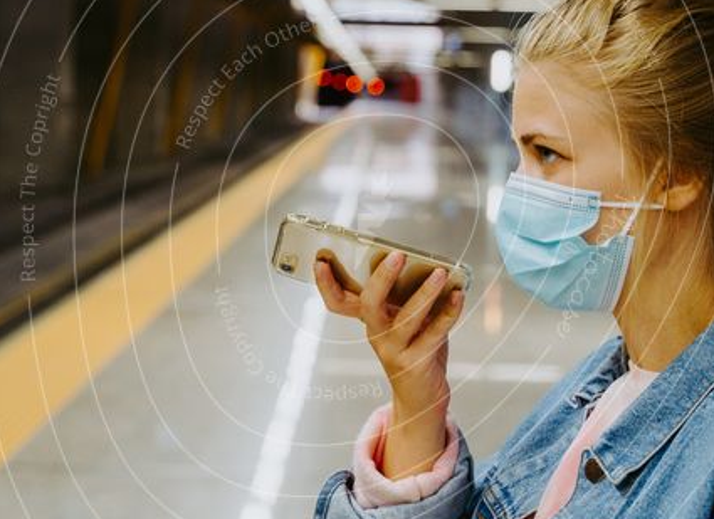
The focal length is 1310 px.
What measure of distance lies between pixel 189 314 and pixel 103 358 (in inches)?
47.7

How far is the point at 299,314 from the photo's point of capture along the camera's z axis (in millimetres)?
7643

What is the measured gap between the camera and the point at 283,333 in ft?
24.2

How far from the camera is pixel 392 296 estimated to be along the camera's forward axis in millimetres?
1390

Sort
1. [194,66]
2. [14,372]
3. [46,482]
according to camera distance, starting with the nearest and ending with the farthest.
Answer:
1. [46,482]
2. [14,372]
3. [194,66]

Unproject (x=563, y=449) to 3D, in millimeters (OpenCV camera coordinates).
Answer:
(215, 197, 1353)

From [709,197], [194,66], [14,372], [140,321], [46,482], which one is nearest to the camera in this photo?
[709,197]

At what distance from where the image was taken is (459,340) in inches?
261

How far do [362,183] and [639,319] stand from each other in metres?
13.9

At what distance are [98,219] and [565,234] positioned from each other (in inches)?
450

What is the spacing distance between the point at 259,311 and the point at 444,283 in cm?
608

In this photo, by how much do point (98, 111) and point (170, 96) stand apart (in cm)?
299

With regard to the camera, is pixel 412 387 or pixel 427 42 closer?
pixel 412 387

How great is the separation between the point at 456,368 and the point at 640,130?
474 cm

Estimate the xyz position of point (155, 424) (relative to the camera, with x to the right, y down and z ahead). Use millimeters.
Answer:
(-767, 627, 4977)

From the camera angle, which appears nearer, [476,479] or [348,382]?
[476,479]

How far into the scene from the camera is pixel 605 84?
1.25m

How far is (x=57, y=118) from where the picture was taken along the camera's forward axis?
46.8 feet

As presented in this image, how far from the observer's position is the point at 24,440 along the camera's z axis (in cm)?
450

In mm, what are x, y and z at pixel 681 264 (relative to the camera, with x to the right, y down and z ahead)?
(328, 5, 1316)

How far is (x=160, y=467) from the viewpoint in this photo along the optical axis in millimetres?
4444

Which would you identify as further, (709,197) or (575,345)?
(575,345)

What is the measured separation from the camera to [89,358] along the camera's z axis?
581cm
